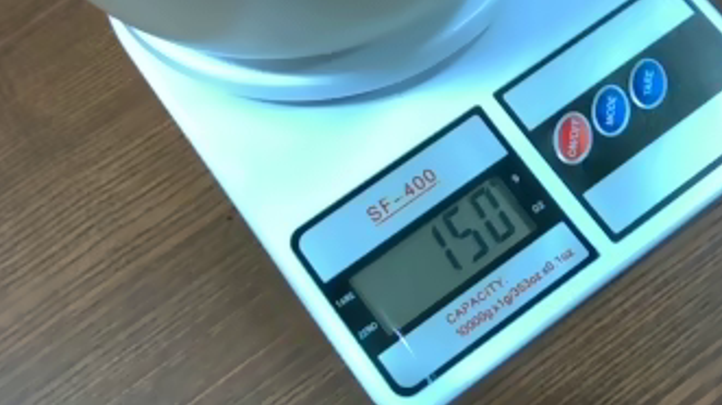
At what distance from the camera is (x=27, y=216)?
0.782 feet

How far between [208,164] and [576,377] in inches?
4.87

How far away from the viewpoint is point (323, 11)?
0.519 feet

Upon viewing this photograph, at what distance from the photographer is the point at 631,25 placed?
0.211m

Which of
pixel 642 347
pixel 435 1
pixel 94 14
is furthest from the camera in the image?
pixel 94 14

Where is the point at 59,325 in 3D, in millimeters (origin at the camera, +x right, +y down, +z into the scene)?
(-93, 38, 223)

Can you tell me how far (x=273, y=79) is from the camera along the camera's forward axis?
8.03 inches

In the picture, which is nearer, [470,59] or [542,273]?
[542,273]

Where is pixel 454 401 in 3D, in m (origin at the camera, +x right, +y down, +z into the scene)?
(0.027, 0.057, 0.199)

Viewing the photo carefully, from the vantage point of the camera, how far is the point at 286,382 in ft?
0.678

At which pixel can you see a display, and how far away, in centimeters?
(454, 249), 19.5 centimeters

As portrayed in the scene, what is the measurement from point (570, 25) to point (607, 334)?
3.65 inches

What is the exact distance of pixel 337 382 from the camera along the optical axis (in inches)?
8.06

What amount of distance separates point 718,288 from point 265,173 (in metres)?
0.137

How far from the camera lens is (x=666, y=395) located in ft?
0.629

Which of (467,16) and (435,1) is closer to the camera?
(435,1)

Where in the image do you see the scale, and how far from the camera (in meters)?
(662,140), 0.200 meters

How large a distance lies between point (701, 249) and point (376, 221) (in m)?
0.098

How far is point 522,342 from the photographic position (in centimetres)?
18.6
